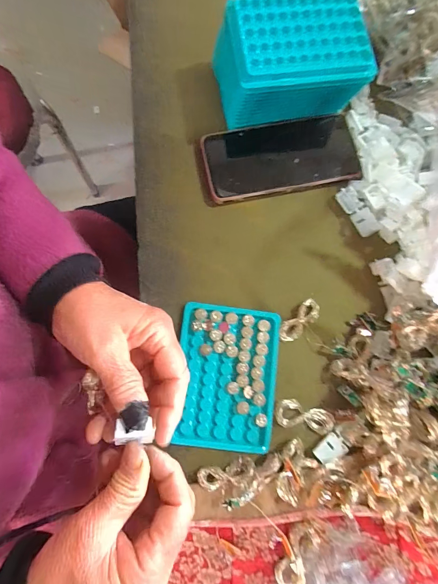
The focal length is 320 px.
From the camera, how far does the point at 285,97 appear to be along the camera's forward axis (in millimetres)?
306

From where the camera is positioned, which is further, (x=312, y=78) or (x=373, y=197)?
(x=373, y=197)

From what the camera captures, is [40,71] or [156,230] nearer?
[156,230]

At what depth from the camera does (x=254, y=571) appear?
0.934 feet

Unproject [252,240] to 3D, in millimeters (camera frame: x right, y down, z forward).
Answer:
(34, -54, 329)

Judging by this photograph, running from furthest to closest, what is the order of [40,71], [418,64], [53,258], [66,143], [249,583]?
[40,71]
[66,143]
[418,64]
[249,583]
[53,258]

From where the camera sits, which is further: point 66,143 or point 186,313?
point 66,143

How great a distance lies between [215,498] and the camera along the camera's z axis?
0.288 metres

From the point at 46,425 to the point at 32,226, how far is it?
18.9 centimetres

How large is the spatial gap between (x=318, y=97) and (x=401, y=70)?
3.91 inches

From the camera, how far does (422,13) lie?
312 millimetres

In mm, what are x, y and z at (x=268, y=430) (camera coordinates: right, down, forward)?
(46, 128, 303)

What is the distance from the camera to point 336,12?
0.963ft

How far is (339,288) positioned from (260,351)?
0.362ft

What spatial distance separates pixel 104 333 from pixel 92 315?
0.62 inches

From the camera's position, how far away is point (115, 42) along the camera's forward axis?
100.9cm

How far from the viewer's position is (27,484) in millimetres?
278

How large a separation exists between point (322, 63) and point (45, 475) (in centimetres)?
49.9

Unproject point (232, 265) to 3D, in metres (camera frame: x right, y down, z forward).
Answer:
(0.013, -0.028, 0.325)

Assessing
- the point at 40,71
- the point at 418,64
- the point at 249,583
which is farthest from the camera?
the point at 40,71

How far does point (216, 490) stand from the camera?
0.947ft

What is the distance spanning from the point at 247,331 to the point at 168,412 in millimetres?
115

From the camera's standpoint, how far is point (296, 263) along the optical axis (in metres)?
0.335
